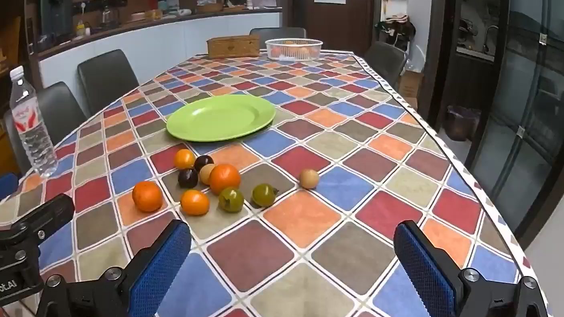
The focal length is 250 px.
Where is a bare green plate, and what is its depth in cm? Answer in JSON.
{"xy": [221, 117], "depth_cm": 49.5}
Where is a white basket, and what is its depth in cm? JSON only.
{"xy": [294, 48], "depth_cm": 96.7}
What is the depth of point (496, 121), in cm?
108.6
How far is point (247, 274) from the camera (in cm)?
20.7
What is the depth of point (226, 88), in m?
0.683
